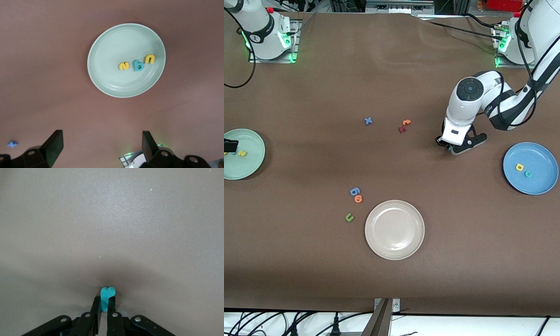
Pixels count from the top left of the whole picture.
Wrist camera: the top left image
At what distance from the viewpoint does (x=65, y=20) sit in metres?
0.297

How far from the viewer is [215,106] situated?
48.6cm

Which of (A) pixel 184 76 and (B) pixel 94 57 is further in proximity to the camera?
(A) pixel 184 76

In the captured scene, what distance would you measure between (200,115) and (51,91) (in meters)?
0.524

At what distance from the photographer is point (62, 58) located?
0.340m

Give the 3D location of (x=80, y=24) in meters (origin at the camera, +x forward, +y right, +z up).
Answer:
(0.304, -0.073, 0.135)

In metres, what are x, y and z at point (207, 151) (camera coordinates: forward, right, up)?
(0.633, 0.444, -0.314)

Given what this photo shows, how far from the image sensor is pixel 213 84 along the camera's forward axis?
1.416 feet

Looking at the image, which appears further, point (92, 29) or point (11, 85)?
point (11, 85)

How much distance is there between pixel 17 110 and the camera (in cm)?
40.7

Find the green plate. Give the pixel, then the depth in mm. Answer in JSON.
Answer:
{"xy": [104, 52], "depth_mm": 339}

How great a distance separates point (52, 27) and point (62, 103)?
217 millimetres

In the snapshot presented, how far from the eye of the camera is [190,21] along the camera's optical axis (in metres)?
0.325

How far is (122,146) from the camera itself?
0.551 meters

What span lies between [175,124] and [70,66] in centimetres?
42.9

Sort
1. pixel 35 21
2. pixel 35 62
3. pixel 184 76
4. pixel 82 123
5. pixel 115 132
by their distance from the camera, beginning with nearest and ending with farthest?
pixel 35 21, pixel 35 62, pixel 184 76, pixel 82 123, pixel 115 132

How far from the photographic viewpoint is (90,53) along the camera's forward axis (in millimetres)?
315

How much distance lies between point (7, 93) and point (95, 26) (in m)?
0.310
